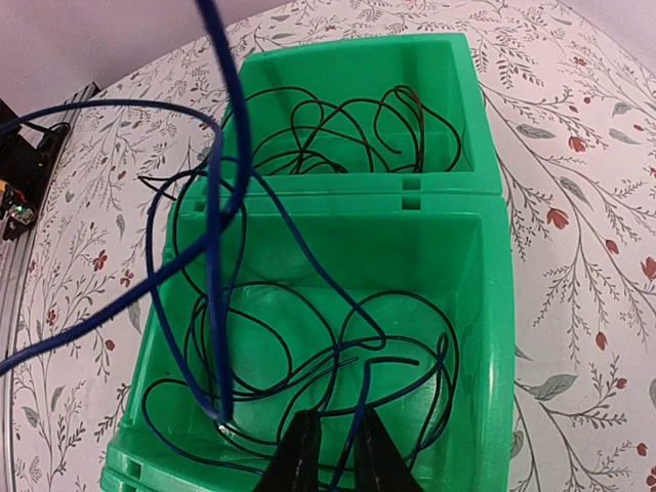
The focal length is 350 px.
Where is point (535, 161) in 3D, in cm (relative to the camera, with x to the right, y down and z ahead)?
(14.3, -5.7, 20.9)

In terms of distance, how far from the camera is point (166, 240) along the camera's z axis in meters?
0.163

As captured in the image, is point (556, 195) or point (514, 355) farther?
point (556, 195)

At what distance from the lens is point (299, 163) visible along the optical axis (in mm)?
234

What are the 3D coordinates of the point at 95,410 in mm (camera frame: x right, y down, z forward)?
(-168, 120, 193)

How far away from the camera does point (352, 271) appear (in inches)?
6.66

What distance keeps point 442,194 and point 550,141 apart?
0.535ft

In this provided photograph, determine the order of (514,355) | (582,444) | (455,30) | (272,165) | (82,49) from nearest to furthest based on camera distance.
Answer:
(514,355) → (582,444) → (272,165) → (455,30) → (82,49)

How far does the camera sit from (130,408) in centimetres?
13.9

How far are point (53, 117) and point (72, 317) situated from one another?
1.488ft

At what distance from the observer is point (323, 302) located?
194mm

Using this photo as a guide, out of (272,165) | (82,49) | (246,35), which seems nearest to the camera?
(272,165)

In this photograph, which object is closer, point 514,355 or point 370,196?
point 514,355

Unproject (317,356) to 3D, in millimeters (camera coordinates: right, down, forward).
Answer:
(-6, 60, 180)

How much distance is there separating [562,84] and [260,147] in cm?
26.4

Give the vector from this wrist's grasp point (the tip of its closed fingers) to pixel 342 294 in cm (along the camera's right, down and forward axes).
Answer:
(0.5, -2.8, 7.1)

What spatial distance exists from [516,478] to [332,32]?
0.425m

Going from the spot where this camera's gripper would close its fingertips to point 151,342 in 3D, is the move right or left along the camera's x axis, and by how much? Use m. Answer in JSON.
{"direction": "left", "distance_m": 0.091}

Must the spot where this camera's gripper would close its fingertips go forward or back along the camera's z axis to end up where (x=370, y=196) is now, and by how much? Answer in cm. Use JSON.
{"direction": "forward", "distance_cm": 3.5}

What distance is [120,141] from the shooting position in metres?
0.343

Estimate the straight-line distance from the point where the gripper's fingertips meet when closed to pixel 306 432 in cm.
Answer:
1.8

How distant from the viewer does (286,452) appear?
70 millimetres

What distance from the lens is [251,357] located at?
0.189 meters

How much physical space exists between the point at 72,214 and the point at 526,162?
1.383 ft

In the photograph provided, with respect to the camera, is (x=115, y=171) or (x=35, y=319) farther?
(x=115, y=171)

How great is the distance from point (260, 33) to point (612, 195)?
41.9cm

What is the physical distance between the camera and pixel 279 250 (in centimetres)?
16.4
